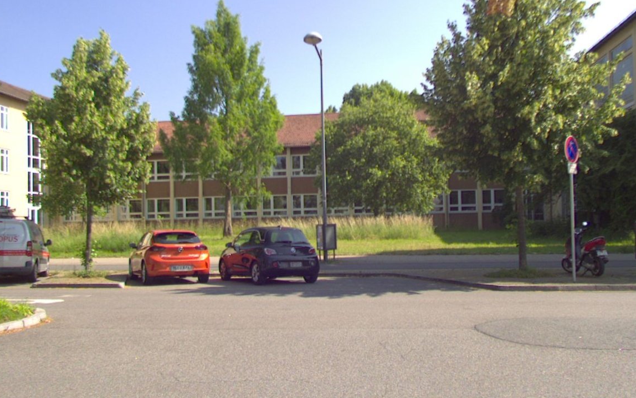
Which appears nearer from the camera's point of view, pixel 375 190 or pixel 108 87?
pixel 108 87

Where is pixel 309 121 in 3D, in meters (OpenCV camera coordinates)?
(-0.92, -8.60, 63.68)

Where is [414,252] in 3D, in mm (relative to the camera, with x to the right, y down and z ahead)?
(3937, 2129, 22656)

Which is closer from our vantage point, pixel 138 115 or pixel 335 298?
pixel 335 298

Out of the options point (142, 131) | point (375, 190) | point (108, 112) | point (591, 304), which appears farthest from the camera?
point (375, 190)

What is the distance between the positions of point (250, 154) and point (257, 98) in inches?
222

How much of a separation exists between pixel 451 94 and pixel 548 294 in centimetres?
533

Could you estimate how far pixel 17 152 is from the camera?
1911 inches

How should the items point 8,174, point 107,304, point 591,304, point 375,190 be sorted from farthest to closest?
point 8,174 > point 375,190 > point 107,304 > point 591,304

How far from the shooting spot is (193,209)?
56482mm

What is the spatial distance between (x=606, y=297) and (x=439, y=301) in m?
3.16

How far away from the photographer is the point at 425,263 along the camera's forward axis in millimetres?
19143

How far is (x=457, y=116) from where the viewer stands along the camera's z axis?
13.4 meters

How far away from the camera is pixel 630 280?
12682 millimetres

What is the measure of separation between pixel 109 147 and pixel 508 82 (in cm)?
1030

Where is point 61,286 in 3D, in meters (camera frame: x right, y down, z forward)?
(-6.22, 2.07, 13.23)

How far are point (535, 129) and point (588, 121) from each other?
5.52ft

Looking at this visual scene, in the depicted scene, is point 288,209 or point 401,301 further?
point 288,209

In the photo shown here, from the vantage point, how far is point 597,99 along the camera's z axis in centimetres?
1274

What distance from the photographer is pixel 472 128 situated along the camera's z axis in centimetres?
1329

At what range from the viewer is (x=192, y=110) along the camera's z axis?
33.8 m

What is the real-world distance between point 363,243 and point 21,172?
117 ft

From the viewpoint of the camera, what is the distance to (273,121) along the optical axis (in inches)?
1309
